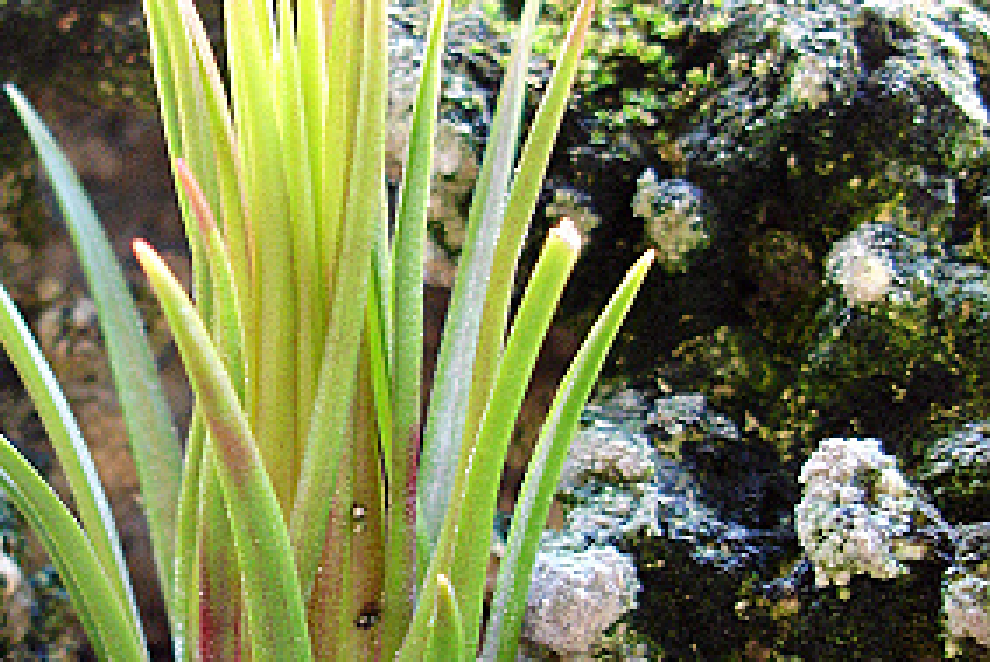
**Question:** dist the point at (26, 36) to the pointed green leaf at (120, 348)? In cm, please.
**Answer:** 3.7

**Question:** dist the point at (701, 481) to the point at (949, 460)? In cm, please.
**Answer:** 1.7

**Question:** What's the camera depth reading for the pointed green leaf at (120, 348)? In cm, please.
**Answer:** 13.6

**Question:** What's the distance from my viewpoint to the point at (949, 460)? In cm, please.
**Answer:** 12.5

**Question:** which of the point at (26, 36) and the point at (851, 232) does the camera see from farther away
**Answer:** point at (26, 36)

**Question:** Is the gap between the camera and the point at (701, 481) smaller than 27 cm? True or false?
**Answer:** true

